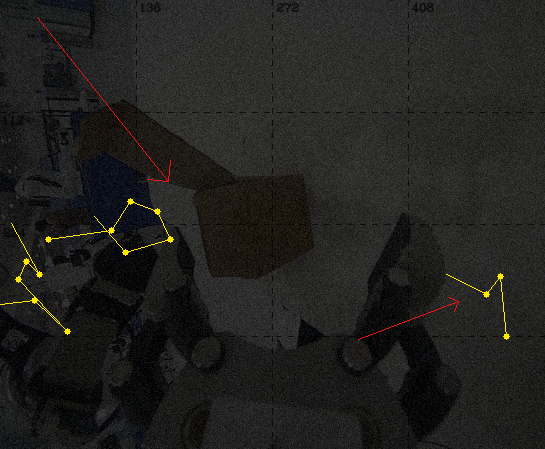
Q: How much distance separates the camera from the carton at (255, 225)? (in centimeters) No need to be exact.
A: 16 cm.
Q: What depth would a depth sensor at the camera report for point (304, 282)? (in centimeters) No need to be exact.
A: 23 cm.
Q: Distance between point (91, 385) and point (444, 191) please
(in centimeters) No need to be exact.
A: 30 cm.
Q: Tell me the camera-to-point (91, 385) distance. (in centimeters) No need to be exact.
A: 14 cm.
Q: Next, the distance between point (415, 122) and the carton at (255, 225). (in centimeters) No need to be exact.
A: 13 cm.
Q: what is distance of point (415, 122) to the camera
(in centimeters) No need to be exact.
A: 14 cm.
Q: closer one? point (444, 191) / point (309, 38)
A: Point (444, 191).
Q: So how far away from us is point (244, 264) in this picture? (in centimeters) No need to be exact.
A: 16 cm.
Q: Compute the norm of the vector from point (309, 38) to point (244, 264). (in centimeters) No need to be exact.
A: 20 cm.
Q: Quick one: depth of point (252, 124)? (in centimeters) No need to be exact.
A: 24 cm.
